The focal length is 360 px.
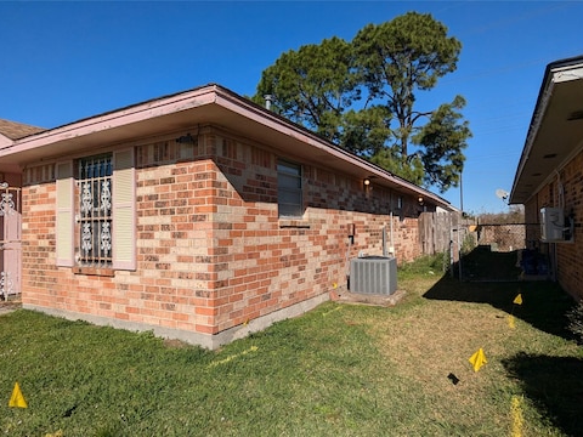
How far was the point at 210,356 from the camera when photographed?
4179 mm

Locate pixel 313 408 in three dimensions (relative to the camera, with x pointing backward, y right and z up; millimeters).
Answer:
(-3033, 185, -1598)

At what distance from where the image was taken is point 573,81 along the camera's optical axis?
3503mm

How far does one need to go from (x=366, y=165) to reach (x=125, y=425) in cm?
677

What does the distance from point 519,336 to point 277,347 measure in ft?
10.7

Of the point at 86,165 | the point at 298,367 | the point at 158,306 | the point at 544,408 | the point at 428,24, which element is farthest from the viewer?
the point at 428,24

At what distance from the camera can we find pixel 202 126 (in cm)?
449

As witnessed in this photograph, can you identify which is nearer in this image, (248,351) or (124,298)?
(248,351)

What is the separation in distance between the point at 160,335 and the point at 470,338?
417 cm

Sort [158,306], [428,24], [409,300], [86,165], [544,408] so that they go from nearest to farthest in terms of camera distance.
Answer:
1. [544,408]
2. [158,306]
3. [86,165]
4. [409,300]
5. [428,24]

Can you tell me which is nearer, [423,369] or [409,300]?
[423,369]

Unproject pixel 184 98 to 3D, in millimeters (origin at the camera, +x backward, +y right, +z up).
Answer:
(-3866, -1164, 1291)

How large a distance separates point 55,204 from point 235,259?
3.47 metres

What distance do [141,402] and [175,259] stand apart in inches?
75.3

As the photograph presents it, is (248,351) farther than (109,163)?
No

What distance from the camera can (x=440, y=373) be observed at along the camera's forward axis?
12.5ft

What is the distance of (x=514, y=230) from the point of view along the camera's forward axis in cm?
2239

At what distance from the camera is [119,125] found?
172 inches

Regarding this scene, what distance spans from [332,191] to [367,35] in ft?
50.4

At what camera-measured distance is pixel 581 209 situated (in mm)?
6171

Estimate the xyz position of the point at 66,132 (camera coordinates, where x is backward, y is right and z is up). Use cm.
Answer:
(-491, -311, 118)

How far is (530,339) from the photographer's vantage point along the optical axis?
478cm

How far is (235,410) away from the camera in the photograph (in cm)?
298
